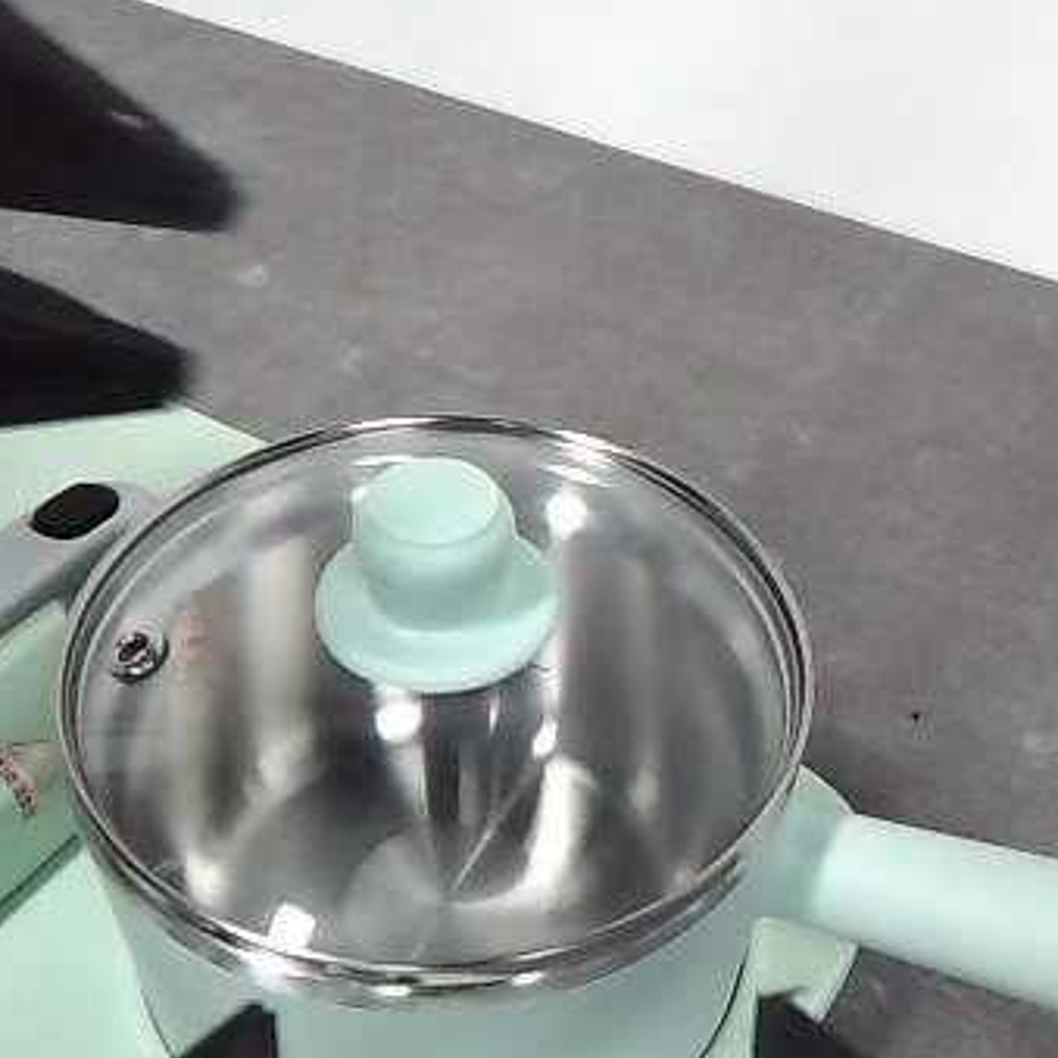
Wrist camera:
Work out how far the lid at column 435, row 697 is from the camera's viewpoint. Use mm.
288 mm
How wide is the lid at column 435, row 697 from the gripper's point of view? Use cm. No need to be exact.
15 cm
